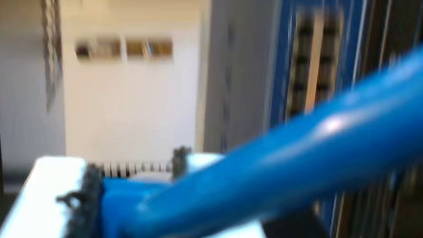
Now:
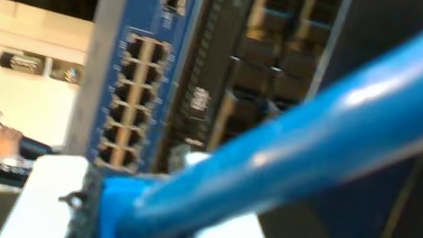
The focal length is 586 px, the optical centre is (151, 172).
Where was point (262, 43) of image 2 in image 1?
out of view
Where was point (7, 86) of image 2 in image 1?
[88, 79]
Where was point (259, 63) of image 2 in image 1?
out of view
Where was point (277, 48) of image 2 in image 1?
out of view
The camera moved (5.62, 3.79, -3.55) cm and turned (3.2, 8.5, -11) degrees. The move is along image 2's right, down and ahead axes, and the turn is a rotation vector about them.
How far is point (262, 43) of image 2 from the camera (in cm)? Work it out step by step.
Same point in image 1: out of view, so can't triangulate
Depth by eye ~ 36.4 cm
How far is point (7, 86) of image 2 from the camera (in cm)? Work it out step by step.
Same point in image 1: (88, 79)
Lens distortion: small
Corrected for the turn = (88, 79) rotated by (-3.2, -8.5, 11) degrees = (16, 91)
Parallax in x = 16 - 7 = 9 px, too small to triangulate
Depth by eye ~ 249.8 cm
